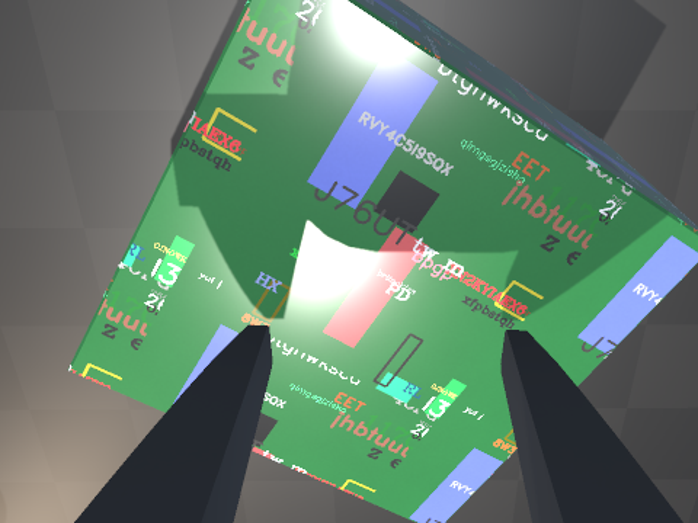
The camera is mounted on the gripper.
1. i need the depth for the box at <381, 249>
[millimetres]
150
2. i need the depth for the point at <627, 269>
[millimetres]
149
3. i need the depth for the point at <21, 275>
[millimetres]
265
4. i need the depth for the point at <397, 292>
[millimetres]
156
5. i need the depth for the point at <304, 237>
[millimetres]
150
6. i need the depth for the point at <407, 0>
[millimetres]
207
